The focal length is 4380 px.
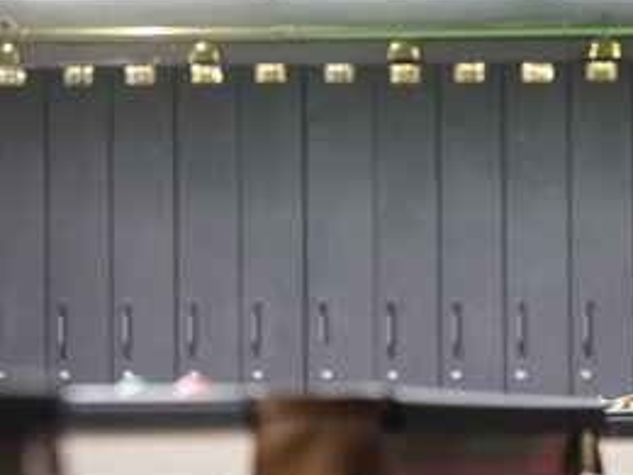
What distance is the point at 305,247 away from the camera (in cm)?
1731

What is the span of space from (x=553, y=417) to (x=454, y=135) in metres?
11.0

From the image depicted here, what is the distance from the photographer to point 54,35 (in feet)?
58.1

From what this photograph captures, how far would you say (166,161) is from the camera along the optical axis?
17.4 m

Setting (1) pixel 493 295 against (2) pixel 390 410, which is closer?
(2) pixel 390 410

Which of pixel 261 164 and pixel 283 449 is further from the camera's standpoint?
pixel 261 164

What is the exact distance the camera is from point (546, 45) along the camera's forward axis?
1762 cm

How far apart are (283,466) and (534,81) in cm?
1232

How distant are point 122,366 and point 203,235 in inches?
24.2

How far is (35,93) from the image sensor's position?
17588 mm

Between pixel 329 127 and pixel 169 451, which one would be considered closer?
pixel 169 451

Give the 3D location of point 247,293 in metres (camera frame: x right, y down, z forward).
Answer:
(-0.27, 0.22, 17.30)

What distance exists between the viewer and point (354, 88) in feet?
56.9

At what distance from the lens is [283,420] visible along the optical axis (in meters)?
5.00

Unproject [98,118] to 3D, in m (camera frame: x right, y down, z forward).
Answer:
(-0.87, -0.48, 17.48)

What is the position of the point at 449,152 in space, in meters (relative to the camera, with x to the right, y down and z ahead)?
(0.52, -0.34, 17.23)

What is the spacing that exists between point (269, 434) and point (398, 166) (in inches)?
482

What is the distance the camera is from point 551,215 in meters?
17.2

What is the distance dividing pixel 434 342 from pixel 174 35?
5.61ft

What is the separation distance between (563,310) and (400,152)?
90 centimetres

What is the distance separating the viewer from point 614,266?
672 inches
